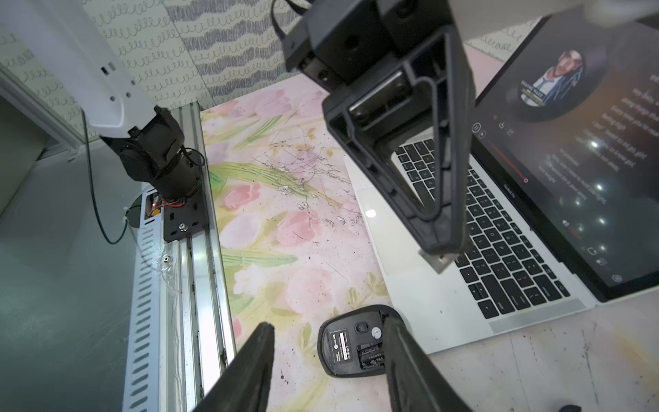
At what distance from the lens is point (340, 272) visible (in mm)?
316

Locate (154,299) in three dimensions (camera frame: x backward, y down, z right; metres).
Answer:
(-0.325, 0.129, -0.242)

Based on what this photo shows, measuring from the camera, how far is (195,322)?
0.306 meters

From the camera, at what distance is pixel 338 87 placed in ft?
0.396

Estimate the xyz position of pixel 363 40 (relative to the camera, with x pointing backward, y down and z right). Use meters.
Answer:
(-0.097, -0.063, 0.016)

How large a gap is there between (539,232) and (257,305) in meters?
0.380

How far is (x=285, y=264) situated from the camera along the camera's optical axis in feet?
1.091

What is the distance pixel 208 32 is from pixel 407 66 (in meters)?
0.624

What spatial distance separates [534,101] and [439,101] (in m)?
0.337

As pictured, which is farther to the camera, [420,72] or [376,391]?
[376,391]

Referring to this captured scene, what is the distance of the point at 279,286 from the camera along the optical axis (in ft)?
1.039

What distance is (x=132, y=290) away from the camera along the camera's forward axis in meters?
0.336

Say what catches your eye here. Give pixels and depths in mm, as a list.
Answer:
- tiny wireless mouse receiver [441, 262]: 103 mm

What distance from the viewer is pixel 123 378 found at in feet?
0.900

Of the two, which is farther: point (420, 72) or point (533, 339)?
point (533, 339)

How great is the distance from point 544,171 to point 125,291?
603 millimetres

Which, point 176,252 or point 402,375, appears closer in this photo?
point 402,375

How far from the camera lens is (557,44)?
0.967 feet
